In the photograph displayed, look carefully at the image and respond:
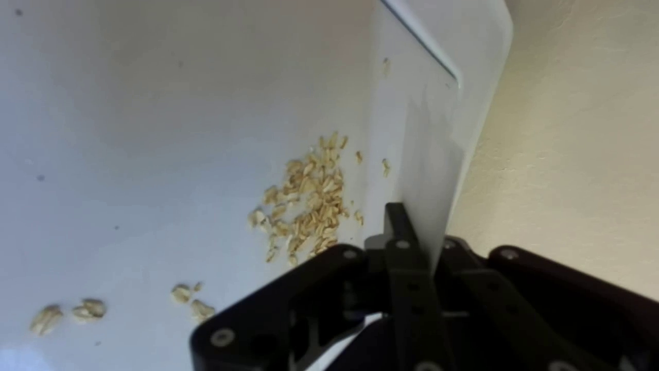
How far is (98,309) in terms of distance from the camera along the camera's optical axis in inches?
4.83

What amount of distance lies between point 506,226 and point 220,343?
0.413 meters

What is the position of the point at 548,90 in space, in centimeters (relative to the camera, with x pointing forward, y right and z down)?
(40.4, 23.1, -10.3)

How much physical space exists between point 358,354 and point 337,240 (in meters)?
0.143

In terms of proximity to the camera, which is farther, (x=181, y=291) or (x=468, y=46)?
(x=468, y=46)

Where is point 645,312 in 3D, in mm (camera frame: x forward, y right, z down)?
(94, 78, 31)

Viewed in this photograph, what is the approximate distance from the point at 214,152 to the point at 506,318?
4.24 inches

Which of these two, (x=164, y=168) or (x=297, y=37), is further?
(x=297, y=37)

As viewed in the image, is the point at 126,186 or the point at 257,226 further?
the point at 257,226

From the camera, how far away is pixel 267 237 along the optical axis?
176 millimetres

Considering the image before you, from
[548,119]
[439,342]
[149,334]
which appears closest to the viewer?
[439,342]

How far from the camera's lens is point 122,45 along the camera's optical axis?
0.106 meters

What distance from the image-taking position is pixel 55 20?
9.3 cm

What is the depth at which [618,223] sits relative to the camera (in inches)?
14.65

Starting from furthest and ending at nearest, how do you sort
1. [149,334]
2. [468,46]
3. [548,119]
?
[548,119] > [468,46] > [149,334]

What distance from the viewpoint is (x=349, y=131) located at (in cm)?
20.3

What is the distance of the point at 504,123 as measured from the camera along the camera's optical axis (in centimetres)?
42.8

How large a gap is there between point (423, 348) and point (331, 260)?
4.6cm

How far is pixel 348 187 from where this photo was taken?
0.218 m

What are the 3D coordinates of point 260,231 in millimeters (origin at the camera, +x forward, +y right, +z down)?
(171, -33, 20)

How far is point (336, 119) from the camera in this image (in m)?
0.191

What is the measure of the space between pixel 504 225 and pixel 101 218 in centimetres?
41.5
